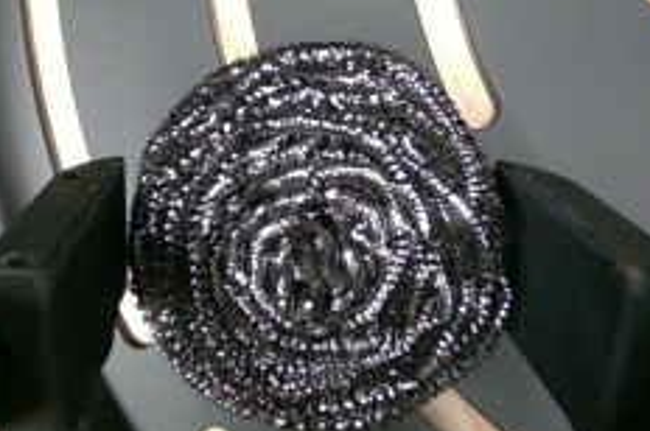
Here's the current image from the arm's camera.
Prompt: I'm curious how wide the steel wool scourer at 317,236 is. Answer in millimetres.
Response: 47 mm

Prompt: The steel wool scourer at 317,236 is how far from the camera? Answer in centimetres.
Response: 7.1 cm

